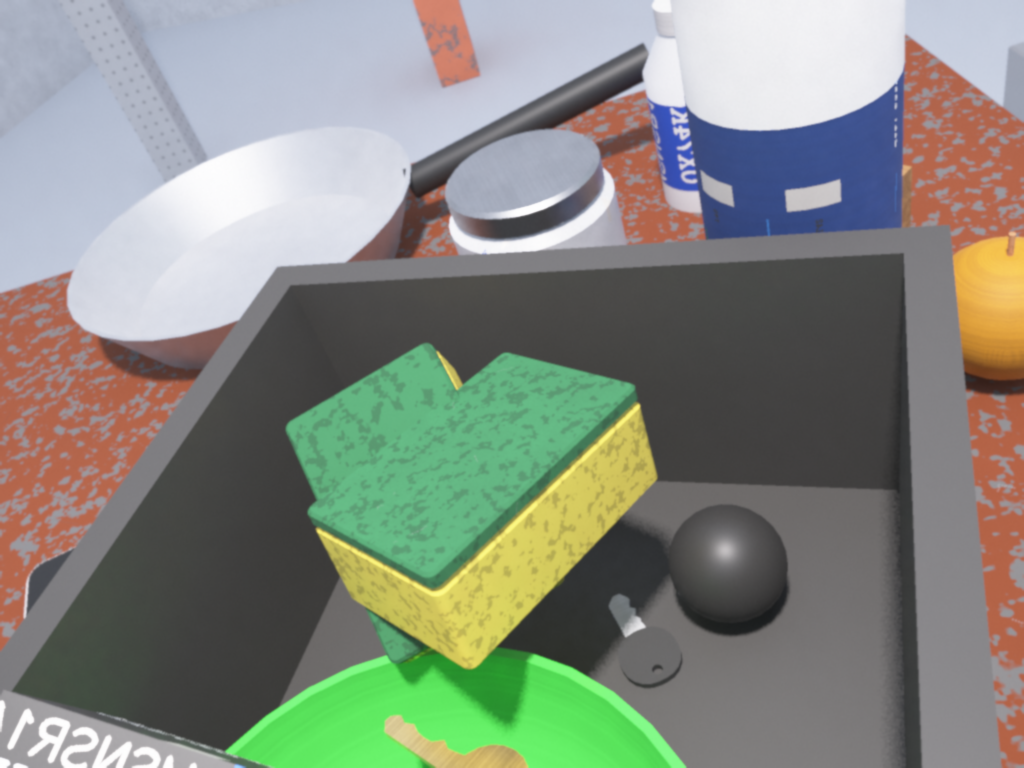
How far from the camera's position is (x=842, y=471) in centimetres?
36.5

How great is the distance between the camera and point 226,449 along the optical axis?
338 mm

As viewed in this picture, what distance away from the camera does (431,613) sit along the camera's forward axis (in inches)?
9.84

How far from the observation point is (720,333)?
13.04 inches

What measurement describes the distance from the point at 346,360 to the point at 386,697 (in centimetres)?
15.2

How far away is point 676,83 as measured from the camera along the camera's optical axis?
495 millimetres

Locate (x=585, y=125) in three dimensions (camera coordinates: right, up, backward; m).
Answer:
(0.054, 0.190, -0.668)

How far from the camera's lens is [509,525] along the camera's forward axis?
10.05 inches

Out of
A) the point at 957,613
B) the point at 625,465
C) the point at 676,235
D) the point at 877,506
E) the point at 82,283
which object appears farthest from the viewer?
the point at 82,283

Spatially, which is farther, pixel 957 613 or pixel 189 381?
pixel 189 381

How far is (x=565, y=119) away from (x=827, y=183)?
0.949 feet

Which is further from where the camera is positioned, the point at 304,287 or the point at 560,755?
the point at 304,287

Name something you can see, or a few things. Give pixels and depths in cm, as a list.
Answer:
- pan (279,219): 68.0 cm
- sponge (487,502): 25.5 cm

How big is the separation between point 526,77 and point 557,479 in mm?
2411

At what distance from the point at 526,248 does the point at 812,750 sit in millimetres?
240

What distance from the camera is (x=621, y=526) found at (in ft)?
1.270

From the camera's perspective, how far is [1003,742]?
28.8 centimetres

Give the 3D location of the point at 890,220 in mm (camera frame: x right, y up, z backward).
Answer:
(141, 61, -340)
